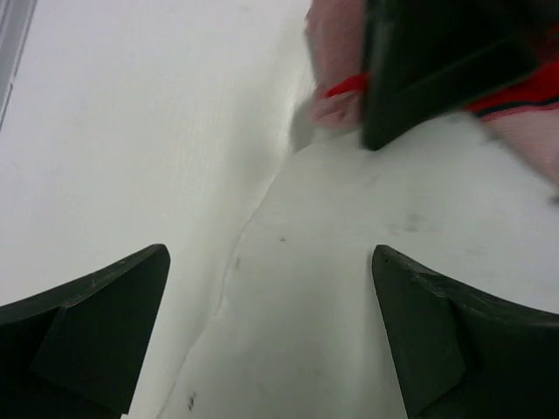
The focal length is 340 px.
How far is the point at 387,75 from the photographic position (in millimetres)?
137

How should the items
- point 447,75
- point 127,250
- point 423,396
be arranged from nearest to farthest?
point 423,396 < point 447,75 < point 127,250

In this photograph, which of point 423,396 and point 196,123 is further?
point 196,123

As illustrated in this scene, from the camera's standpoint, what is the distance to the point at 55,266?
13.01 inches

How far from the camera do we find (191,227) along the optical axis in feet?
1.09

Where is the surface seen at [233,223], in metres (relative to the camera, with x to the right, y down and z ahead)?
(-0.047, 0.009, 0.334)

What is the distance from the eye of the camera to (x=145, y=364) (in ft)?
1.06

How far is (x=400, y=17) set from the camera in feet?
0.38

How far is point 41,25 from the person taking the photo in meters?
0.35

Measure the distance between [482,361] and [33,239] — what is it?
38.9 centimetres

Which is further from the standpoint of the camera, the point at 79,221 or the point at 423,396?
the point at 79,221

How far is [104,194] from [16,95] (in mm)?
142

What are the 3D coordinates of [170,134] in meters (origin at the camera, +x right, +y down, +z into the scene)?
(-0.112, -0.080, 0.342)

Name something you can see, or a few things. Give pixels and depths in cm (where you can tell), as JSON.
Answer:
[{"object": "pillow", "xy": [332, 298]}, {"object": "pillowcase", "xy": [336, 87], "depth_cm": 16.3}]

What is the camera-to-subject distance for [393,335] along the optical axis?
124mm

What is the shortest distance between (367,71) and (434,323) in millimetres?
107

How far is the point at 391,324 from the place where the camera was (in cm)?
12.6

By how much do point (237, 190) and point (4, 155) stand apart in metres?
0.24
